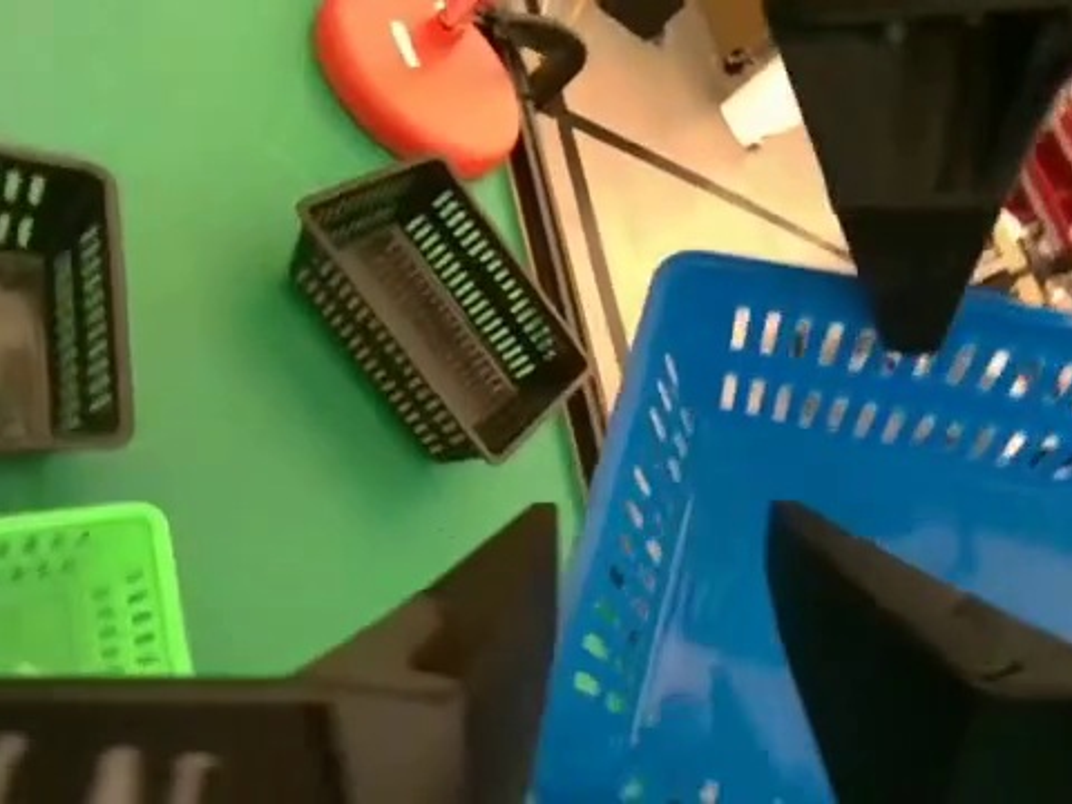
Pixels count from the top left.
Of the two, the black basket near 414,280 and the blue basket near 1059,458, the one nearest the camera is the blue basket.
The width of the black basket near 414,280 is 0.155 m.
